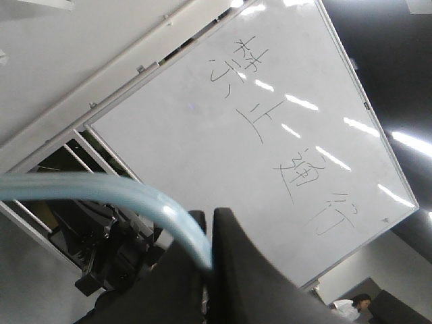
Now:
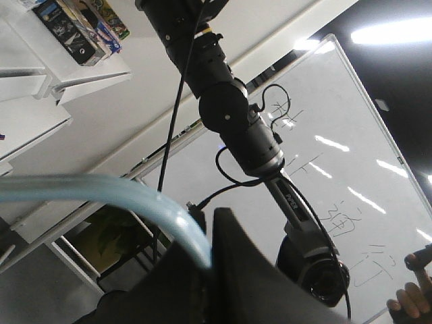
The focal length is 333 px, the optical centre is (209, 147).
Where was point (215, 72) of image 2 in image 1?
moved
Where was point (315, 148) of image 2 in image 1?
[280, 94]
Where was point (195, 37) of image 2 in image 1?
out of view
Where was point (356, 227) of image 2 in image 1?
[319, 175]
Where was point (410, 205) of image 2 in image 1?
[374, 153]
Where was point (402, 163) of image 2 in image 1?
[368, 108]
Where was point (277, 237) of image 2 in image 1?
[239, 187]
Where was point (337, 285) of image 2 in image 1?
moved
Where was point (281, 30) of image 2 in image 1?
out of view
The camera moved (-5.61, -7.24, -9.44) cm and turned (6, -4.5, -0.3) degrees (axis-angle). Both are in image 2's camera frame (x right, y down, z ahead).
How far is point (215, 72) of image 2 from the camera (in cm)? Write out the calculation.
In image 1: it moved, so can't triangulate
Estimated depth ≈ 38.7 cm
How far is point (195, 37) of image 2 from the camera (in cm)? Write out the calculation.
In image 1: out of view, so can't triangulate
Estimated depth ≈ 38.3 cm
